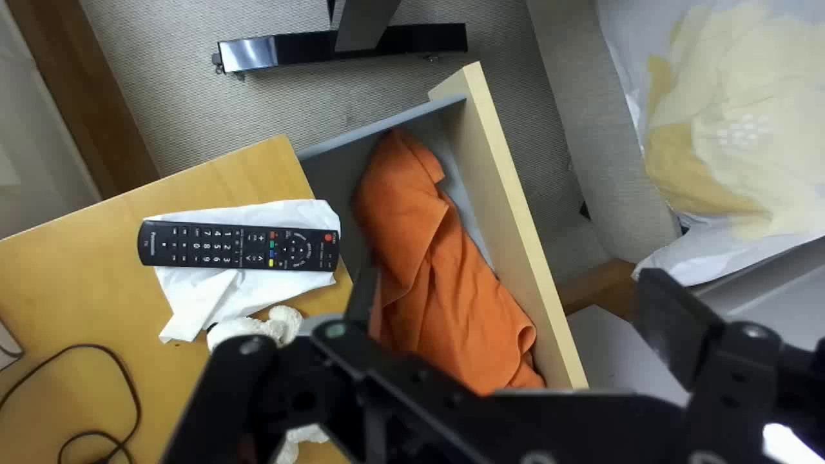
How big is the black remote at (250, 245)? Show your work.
True size: about 21.1 cm
Endpoints: (138, 242), (338, 249)
Apparent size = sqrt((338 - 138)^2 + (249 - 242)^2) = 200 px
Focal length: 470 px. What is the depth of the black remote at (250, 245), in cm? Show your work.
Distance = focal length * true size / apparent size = 470 * 21.1 / 200 = 49.6 cm
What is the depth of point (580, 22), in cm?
108.6
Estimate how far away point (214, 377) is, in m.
0.097
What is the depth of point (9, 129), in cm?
94.0
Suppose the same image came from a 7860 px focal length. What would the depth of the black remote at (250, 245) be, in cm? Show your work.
Distance = focal length * true size / apparent size = 7860 * 21.1 / 200 = 829.2 cm
